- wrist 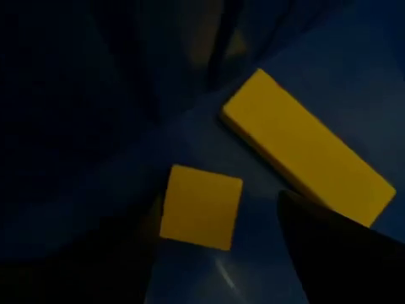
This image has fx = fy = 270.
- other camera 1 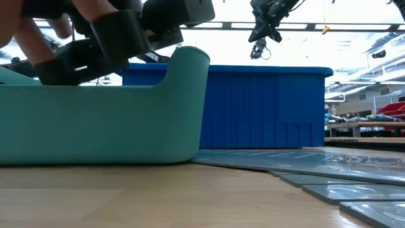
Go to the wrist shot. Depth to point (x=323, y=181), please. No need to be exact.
~125 millimetres
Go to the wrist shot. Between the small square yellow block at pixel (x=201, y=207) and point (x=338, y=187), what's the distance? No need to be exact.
~64 millimetres
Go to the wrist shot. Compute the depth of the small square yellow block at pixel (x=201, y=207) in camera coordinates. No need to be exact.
~108 millimetres
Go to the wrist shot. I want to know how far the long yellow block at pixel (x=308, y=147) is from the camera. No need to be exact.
~127 millimetres
